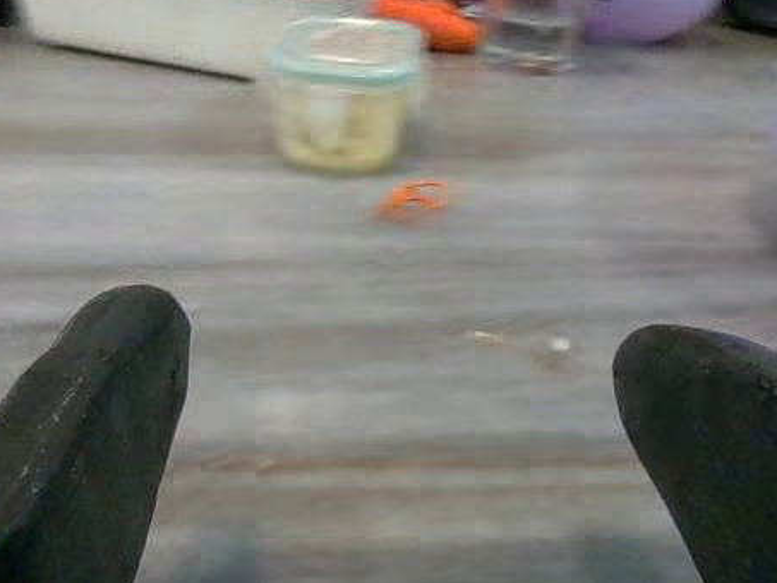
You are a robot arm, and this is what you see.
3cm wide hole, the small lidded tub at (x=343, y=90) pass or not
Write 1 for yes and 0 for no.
0
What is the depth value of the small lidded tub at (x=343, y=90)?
269mm.
